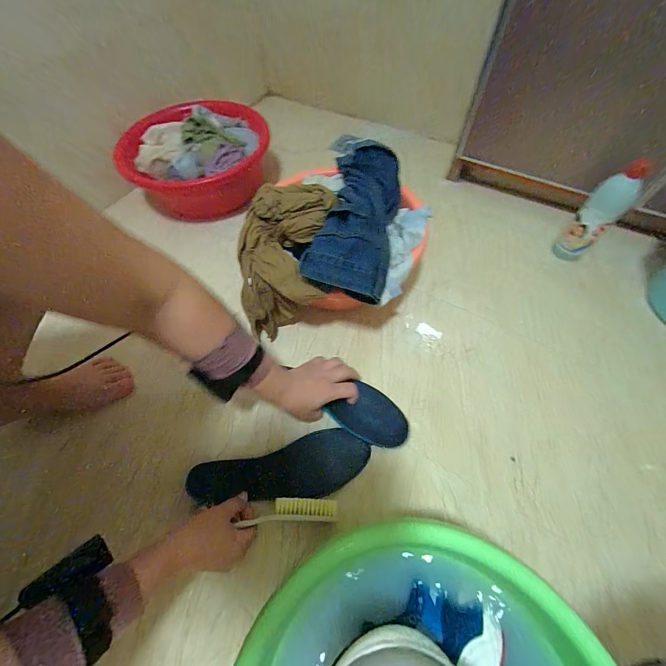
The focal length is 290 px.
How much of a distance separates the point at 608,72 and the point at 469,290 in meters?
0.48

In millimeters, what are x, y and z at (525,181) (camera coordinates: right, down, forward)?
(476, -373, 721)

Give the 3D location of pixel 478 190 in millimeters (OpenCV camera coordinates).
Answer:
(389, -379, 778)

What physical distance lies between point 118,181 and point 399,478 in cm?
86.1

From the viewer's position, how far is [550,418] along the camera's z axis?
492mm

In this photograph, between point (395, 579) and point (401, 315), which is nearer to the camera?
point (395, 579)

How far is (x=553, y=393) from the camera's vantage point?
20.27 inches

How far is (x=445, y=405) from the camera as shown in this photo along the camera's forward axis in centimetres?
50.9

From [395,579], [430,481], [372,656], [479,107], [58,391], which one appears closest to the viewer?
[372,656]

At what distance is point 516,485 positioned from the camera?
0.44 meters

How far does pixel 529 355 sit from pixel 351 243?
39.8 cm

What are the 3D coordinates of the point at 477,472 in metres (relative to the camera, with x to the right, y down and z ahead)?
(0.223, 0.216, 0.452)

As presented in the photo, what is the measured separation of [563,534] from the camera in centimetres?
40.6

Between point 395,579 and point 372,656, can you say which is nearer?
point 372,656

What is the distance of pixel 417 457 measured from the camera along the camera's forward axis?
1.524 ft

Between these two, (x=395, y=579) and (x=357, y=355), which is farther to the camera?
(x=357, y=355)

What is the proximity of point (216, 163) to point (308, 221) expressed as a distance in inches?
14.36

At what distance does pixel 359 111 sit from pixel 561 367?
3.176 feet

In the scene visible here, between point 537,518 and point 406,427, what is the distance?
0.697 feet

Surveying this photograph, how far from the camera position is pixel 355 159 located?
22.46 inches

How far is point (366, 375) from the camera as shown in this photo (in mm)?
536

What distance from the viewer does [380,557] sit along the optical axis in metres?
0.34

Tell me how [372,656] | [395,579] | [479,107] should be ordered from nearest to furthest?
[372,656] < [395,579] < [479,107]
